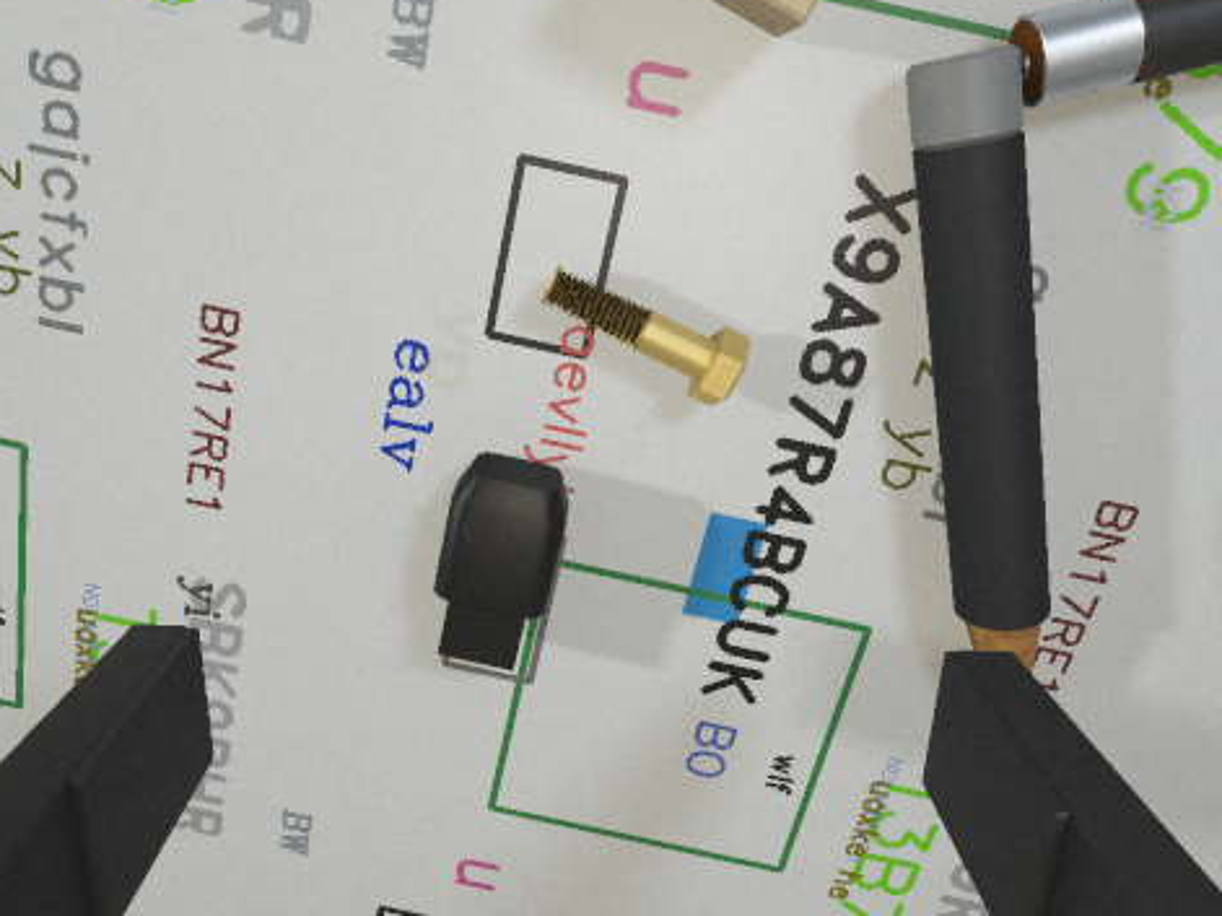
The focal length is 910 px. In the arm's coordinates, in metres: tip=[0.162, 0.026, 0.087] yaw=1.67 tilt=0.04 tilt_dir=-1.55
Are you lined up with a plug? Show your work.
Plug: at (499, 556)
Spot straight below the gripper: (580, 550)
Error right in the image ≈ -0.015 m
Error up in the image ≈ 0.005 m
Image right, in the arm's axes = (cos(yaw), sin(yaw)) = (cos(1.67), sin(1.67)) = (-0.099, 0.995)
Image up, in the arm's axes = (-sin(yaw), cos(yaw)) = (-0.995, -0.099)
Move = error right × image right + error up × image up = -0.015 × (-0.099, 0.995) + 0.005 × (-0.995, -0.099) = (-0.003, -0.015) m
Goal = tip + move = (0.162, 0.026) + (-0.003, -0.015) = (0.159, 0.011) m
Distance to move = √((-0.003)² + (-0.015)²) = 0.015 m
Lined up (within 0.02 m)? 0.015 < 0.02, so yes
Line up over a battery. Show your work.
Battery: at (1122, 37)
Spot straight below the gripper: (580, 550)
Error right in the image ≈ 0.078 m
Error up in the image ≈ 0.095 m
Image right, in the arm's axes = (cos(yaw), sin(yaw)) = (cos(1.67), sin(1.67)) = (-0.099, 0.995)
Image up, in the arm's axes = (-sin(yaw), cos(yaw)) = (-0.995, -0.099)
Move = error right × image right + error up × image up = 0.078 × (-0.099, 0.995) + 0.095 × (-0.995, -0.099) = (-0.102, 0.068) m
Goal = tip + move = (0.162, 0.026) + (-0.102, 0.068) = (0.060, 0.094) m
Distance to move = √((-0.102)² + 0.068²) = 0.123 m
Lined up before the move (within 0.02 m)? 0.123 ≥ 0.02, so no
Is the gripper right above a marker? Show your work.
Marker: at (984, 341)
Spot straight below the gripper: (580, 550)
Error right in the image ≈ 0.065 m
Error up in the image ≈ 0.049 m
Image right, in the arm's axes = (cos(yaw), sin(yaw)) = (cos(1.67), sin(1.67)) = (-0.099, 0.995)
Image up, in the arm's axes = (-sin(yaw), cos(yaw)) = (-0.995, -0.099)
Move = error right × image right + error up × image up = 0.065 × (-0.099, 0.995) + 0.049 × (-0.995, -0.099) = (-0.055, 0.060) m
Goal = tip + move = (0.162, 0.026) + (-0.055, 0.060) = (0.107, 0.086) m
Distance to move = √((-0.055)² + 0.060²) = 0.081 m
Lined up (within 0.02 m)? 0.081 ≥ 0.02, so no
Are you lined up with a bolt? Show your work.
Bolt: at (657, 336)
Spot straight below the gripper: (580, 550)
Error right in the image ≈ 0.013 m
Error up in the image ≈ 0.046 m
Image right, in the arm's axes = (cos(yaw), sin(yaw)) = (cos(1.67), sin(1.67)) = (-0.099, 0.995)
Image up, in the arm's axes = (-sin(yaw), cos(yaw)) = (-0.995, -0.099)
Move = error right × image right + error up × image up = 0.013 × (-0.099, 0.995) + 0.046 × (-0.995, -0.099) = (-0.047, 0.008) m
Goal = tip + move = (0.162, 0.026) + (-0.047, 0.008) = (0.115, 0.034) m
Distance to move = √((-0.047)² + 0.008²) = 0.048 m
Lined up (within 0.02 m)? 0.048 ≥ 0.02, so no
